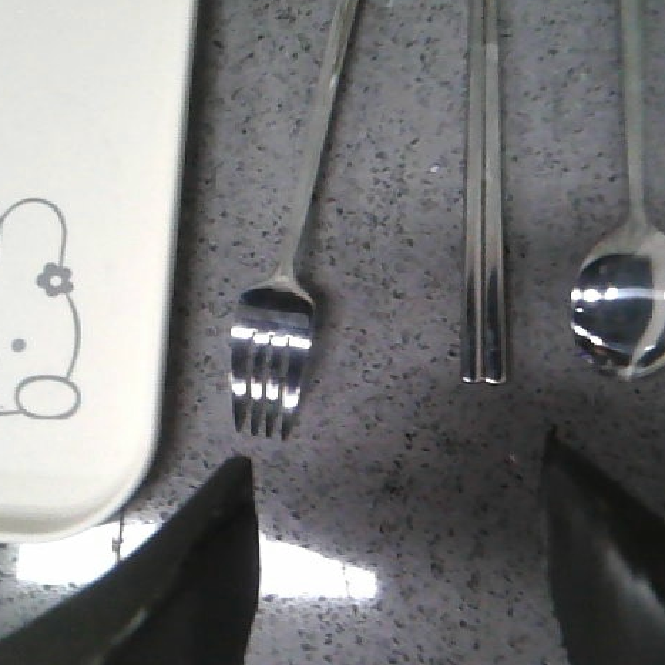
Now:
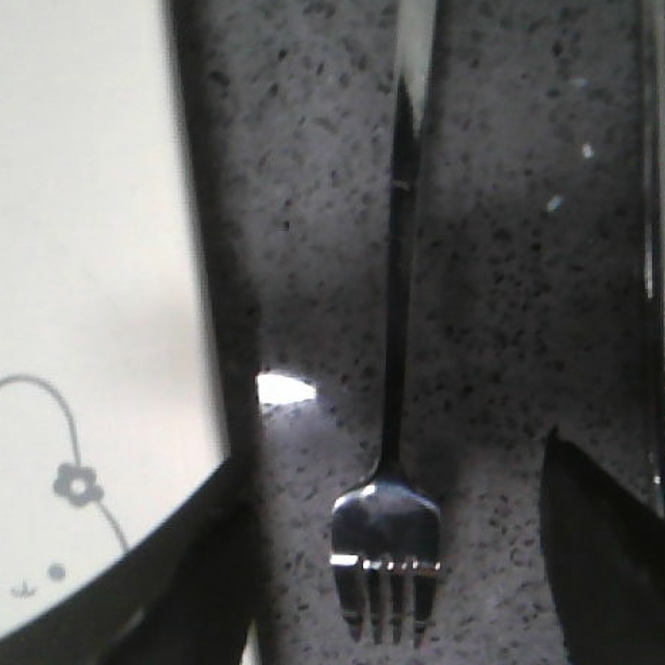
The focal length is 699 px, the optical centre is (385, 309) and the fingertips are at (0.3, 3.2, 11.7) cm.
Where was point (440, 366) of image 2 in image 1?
[331, 233]
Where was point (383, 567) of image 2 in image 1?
[269, 343]
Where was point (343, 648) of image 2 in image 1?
[226, 437]
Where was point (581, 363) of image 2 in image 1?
[424, 242]
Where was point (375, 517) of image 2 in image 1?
[269, 306]
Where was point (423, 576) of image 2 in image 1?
[296, 358]
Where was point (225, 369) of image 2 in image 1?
[182, 216]
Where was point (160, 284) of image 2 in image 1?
[152, 154]
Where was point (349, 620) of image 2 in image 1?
[236, 399]
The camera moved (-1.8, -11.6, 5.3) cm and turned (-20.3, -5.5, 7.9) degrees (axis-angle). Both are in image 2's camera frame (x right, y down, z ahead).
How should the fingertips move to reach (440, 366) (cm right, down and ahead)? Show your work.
Match in image 1: (331, 233)
Lens distortion: small
Without the rotation = (331, 233) rotated by (20.3, 5.5, -7.9) degrees = (367, -33)
Parallax in y = -33 - 366 = -399 px
Pixels from centre = -33 - 309 = -342 px
Depth = (focal length × move down - pixels from centre × move ahead) / parallax = (699 × (-11.6) - (-342) × 5.3) / (-399) = (-8108.4 - (-1812.6)) / (-399) = -6295.8 / (-399) = 15.8 cm
Right of the camera = (x - centre x) × depth / focal length = (440 - 385) × 15.8 / 699 = 1.2 cm
Down from the camera = (y - centre y) × depth / focal length = (366 - 309) × 15.8 / 699 = 1.3 cm
From the fingertips = (right, down, depth) - fingertips = (1.2, 1.3, 15.8) - (0.3, 3.2, 11.7) = (0.9, -1.9, 4.1) cm
Is that point where the fingertips would close? no
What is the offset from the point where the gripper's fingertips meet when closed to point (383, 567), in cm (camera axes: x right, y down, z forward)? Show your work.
Match in image 1: (269, 343)
Lens distortion: small
Without the rotation = (269, 343) rotated by (20.3, 5.5, -7.9) degrees = (322, 102)
Parallax in y = 102 - 567 = -465 px
Pixels from centre = 102 - 309 = -207 px
Depth = (focal length × move down - pixels from centre × move ahead) / parallax = (699 × (-11.6) - (-207) × 5.3) / (-465) = (-8108.4 - (-1097.1)) / (-465) = -7011.3 / (-465) = 15.1 cm
Right of the camera = (x - centre x) × depth / focal length = (383 - 385) × 15.1 / 699 = 0.0 cm
Down from the camera = (y - centre y) × depth / focal length = (567 - 309) × 15.1 / 699 = 5.6 cm
From the fingertips = (right, down, depth) - fingertips = (0.0, 5.6, 15.1) - (0.3, 3.2, 11.7) = (-0.3, 2.4, 3.4) cm
Is that point where the fingertips would close? no
